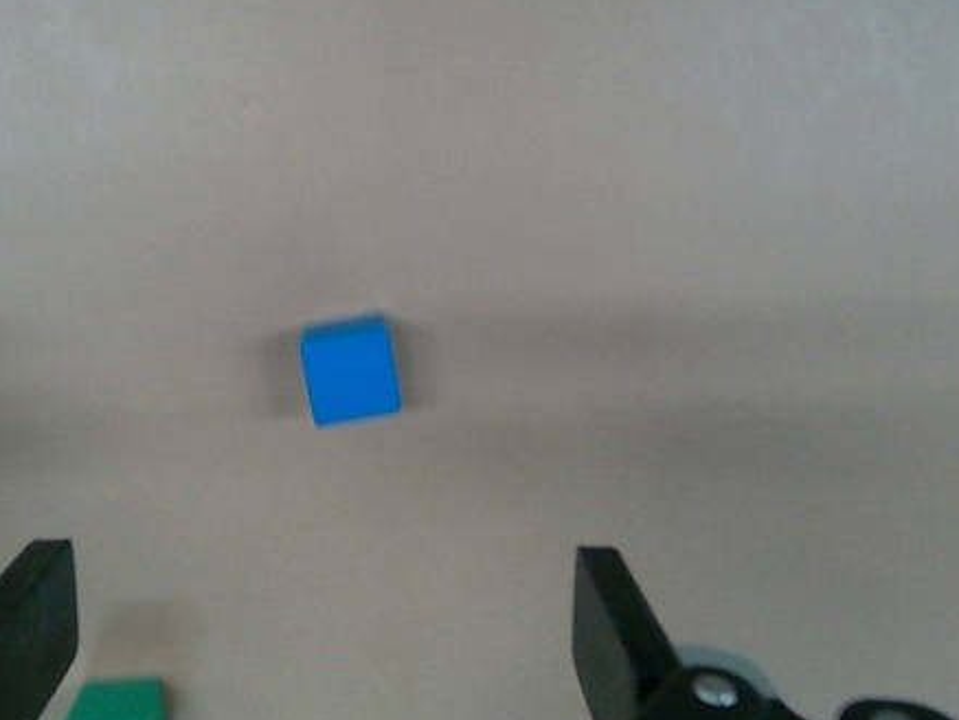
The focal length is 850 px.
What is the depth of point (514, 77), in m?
0.505
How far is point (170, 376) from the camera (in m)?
0.517
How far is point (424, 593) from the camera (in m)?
0.544
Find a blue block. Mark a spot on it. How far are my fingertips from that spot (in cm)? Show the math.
Where the fingertips would meet: pixel (333, 567), depth ≈ 16.4 cm
Blue block: pixel (347, 354), depth ≈ 47.4 cm
Ahead = object depth − fingertip depth = 47.4 − 16.4 = 31.0 cm
Right of the fingertips ≈ -1.2 cm
Down from the fingertips ≈ -0.6 cm
Total distance = √(ahead² + right² + down²) = √(31.0² + (-1.2)² + (-0.6)²) = 31.0 cm
